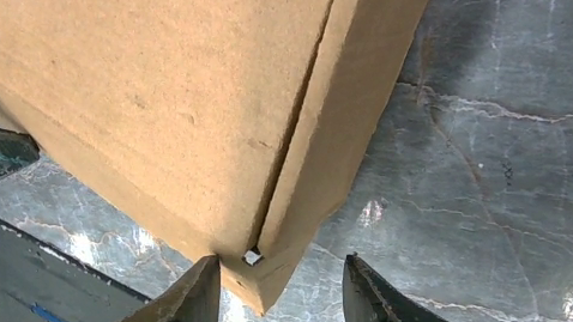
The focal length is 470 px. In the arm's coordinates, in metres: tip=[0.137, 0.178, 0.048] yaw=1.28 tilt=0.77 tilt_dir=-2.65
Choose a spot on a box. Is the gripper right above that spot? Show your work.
Box: pixel (201, 67)
Where the gripper would land: (279, 268)
Offset right in the image ≈ -0.012 m
Offset up in the image ≈ 0.062 m
Image right, in the arm's axes = (cos(yaw), sin(yaw)) = (cos(1.28), sin(1.28)) = (0.287, 0.958)
Image up, in the arm's axes = (-sin(yaw), cos(yaw)) = (-0.958, 0.287)
Move = offset right · image right + offset up · image up = -0.012 · (0.287, 0.958) + 0.062 · (-0.958, 0.287) = (-0.063, 0.006) m
Goal = tip + move = (0.137, 0.178) + (-0.063, 0.006) = (0.074, 0.184) m
Length of the move = √((-0.063)² + 0.006²) = 0.063 m
Lined up (within 0.02 m)? 0.063 ≥ 0.02, so no
